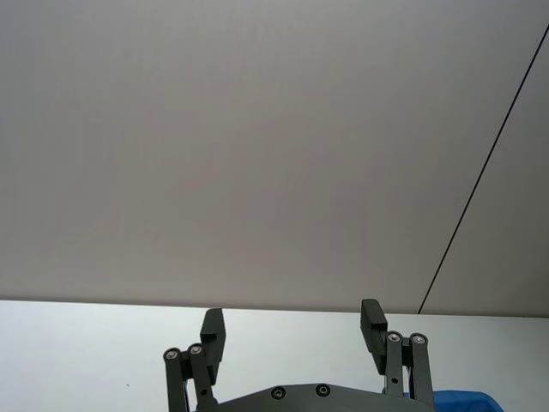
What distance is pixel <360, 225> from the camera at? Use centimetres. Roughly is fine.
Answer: 55cm
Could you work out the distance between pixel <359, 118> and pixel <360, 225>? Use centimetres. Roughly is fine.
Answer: 17cm
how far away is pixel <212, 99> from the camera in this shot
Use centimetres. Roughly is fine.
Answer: 43cm
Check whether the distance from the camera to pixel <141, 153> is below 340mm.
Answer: no
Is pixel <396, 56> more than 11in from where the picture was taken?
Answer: yes
